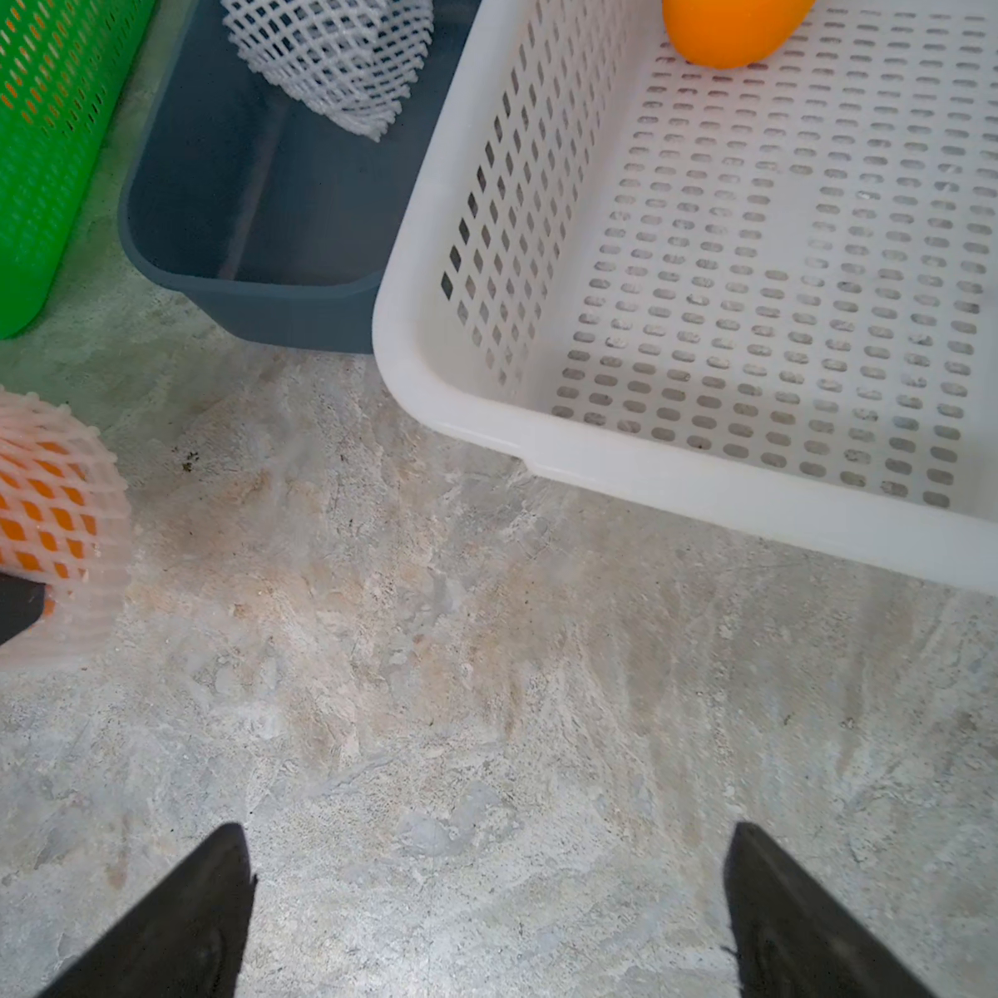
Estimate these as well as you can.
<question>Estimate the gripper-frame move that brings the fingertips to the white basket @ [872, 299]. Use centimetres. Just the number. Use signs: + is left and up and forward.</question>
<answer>[-17.7, 6.0, 21.0]</answer>
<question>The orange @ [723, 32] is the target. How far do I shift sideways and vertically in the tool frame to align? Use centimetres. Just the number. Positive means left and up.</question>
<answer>[-11.5, 16.6]</answer>
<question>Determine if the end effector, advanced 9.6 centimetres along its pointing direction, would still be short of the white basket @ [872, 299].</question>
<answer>yep</answer>
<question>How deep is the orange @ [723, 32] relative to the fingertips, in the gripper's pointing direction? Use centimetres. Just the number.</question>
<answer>28.1</answer>
